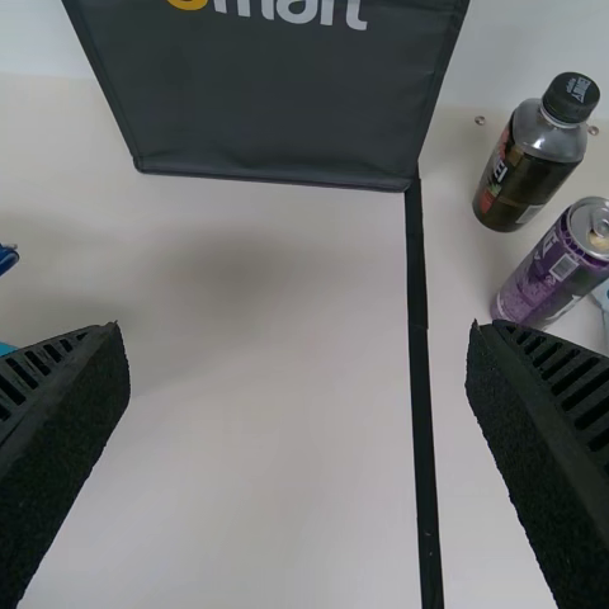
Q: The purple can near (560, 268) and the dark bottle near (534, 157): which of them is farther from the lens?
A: the dark bottle
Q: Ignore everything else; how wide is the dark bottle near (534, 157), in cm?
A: approximately 7.1cm
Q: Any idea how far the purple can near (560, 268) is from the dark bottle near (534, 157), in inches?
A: approximately 4.6in
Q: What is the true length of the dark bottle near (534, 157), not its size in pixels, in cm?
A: approximately 16.7cm
